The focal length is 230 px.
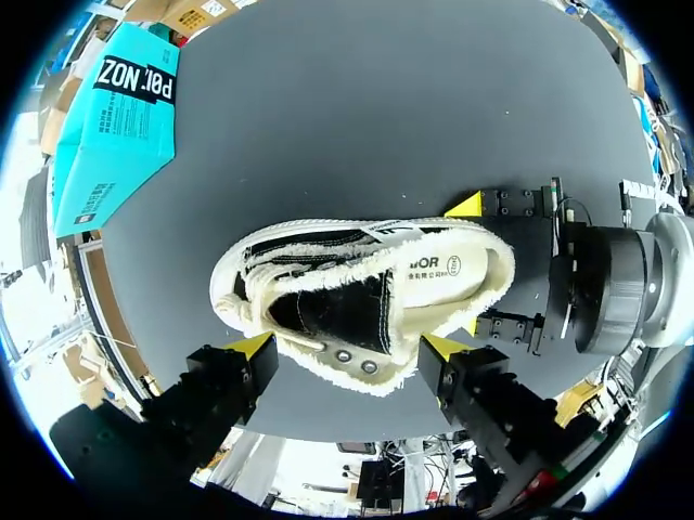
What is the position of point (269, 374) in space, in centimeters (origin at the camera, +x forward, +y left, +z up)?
(9.6, 3.9, -5.9)

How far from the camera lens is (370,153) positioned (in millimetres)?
183

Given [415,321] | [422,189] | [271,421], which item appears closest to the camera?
[415,321]

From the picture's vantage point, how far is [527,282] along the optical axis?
0.183 meters

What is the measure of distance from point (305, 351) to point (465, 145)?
207 mm

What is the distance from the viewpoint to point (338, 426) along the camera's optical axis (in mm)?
263

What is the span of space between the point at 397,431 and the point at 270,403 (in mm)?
189

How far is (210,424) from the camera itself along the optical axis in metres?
0.044

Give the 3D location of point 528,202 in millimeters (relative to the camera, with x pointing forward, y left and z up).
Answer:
(125, -129, 38)

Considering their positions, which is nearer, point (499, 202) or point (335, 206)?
point (499, 202)

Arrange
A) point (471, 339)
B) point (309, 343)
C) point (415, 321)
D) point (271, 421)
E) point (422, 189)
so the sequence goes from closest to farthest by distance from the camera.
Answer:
point (309, 343), point (415, 321), point (422, 189), point (471, 339), point (271, 421)

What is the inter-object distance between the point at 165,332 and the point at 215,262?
211 millimetres

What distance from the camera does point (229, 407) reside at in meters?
0.057

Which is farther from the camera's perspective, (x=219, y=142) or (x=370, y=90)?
(x=219, y=142)

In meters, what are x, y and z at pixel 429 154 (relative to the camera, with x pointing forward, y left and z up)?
(0.176, -0.069, 0.086)

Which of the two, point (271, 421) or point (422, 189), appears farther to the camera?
point (271, 421)

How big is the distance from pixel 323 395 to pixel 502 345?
22.4cm

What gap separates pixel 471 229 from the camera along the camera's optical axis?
0.140m

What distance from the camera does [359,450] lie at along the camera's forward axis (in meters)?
0.825

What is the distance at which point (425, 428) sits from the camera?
9.59 inches

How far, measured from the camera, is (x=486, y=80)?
14.7 centimetres

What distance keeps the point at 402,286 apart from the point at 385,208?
2.64 inches

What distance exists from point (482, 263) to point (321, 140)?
173 mm
